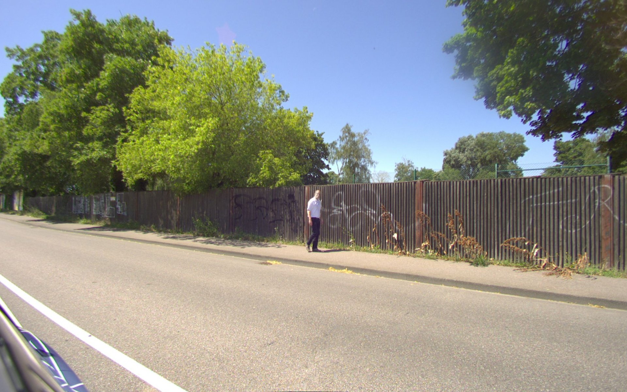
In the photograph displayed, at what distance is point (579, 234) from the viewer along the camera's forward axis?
7.16m

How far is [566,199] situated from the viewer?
734 cm

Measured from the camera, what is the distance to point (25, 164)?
910 inches

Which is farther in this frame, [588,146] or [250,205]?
[588,146]

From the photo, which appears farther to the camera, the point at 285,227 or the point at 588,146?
the point at 588,146

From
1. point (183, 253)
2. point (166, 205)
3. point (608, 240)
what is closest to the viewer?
point (608, 240)

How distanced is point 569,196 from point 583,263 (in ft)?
4.96

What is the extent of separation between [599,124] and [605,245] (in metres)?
8.32

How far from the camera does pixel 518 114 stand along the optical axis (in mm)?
15662

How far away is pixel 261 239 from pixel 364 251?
4358 millimetres

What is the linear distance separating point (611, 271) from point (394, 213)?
4783 mm

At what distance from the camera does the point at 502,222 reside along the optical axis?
7974mm

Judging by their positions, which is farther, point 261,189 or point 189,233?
point 189,233

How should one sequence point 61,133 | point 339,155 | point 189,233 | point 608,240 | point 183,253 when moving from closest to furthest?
point 608,240 → point 183,253 → point 189,233 → point 61,133 → point 339,155

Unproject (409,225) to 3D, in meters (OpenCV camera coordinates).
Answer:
(2.89, 0.86, 9.32)

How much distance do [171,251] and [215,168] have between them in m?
3.41

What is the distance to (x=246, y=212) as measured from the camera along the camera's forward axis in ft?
43.8

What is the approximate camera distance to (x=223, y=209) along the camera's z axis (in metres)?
14.2

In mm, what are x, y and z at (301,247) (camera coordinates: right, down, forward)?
(-219, 1541, 9889)

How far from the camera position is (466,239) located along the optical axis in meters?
8.42

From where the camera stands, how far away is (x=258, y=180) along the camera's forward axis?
40.0 ft

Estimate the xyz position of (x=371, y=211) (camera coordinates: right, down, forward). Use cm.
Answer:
(195, 49, 1010)

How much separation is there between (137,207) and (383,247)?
48.6 feet
